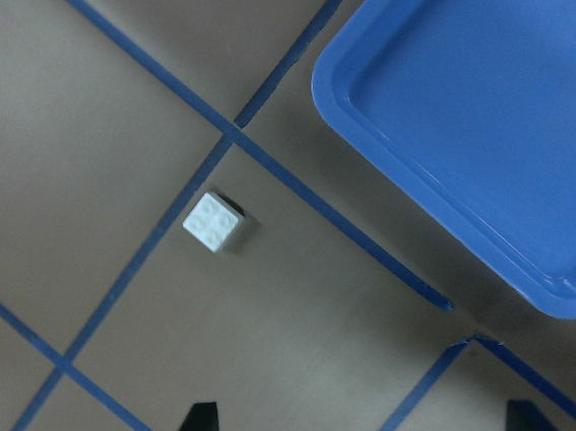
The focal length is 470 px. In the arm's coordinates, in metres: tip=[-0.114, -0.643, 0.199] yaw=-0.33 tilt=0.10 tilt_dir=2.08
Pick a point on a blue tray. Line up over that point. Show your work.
Blue tray: at (500, 104)
Going straight down, the gripper lands at: (366, 298)
Error right in the picture ≈ 0.103 m
Error up in the picture ≈ 0.145 m
Picture right, in the arm's axes = (cos(yaw), sin(yaw)) = (cos(-0.33), sin(-0.33)) = (0.946, -0.324)
Picture up, in the arm's axes = (-sin(yaw), cos(yaw)) = (0.324, 0.946)
Move = error right · picture right + error up · picture up = 0.103 · (0.946, -0.324) + 0.145 · (0.324, 0.946) = (0.144, 0.104) m
New position = tip + move = (-0.114, -0.643) + (0.144, 0.104) = (0.030, -0.539) m
Distance to move = √(0.144² + 0.104²) = 0.178 m
Already lined up (within 0.02 m)? 0.178 ≥ 0.02, so no
